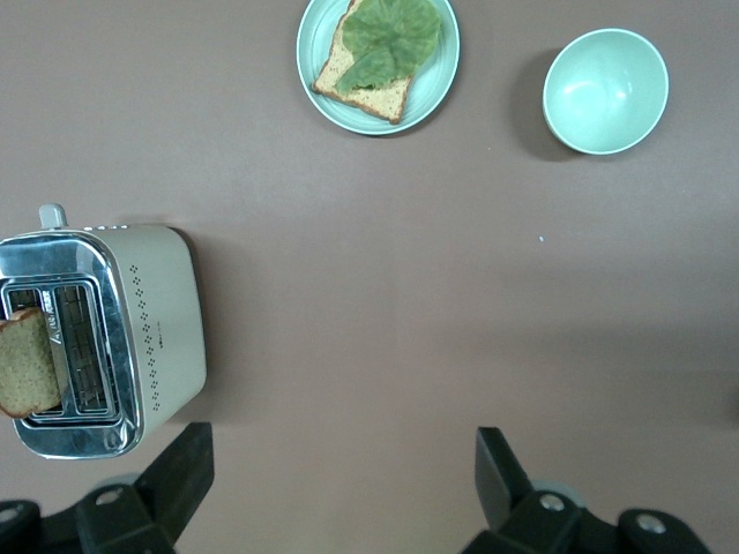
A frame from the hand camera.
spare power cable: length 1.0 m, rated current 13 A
How far is pixel (502, 27) from me, looking through this camera (millimetres)? Number only.
=> 547
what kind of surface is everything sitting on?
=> It's a plain, smooth grey-brown surface.
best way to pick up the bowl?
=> Pinch the rim gently, keep it level.
The bread slice at (25, 364) is how far from the camera (millimetres)? Number only.
=> 459
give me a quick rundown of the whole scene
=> A toaster is at the left with a slice of bread at one of its slots, and a plate at the top holds bread with a green leaf on it. An empty mint-coloured bowl is at the upper right. Black gripper parts show along the bottom edge.
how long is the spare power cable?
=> 1.0 m
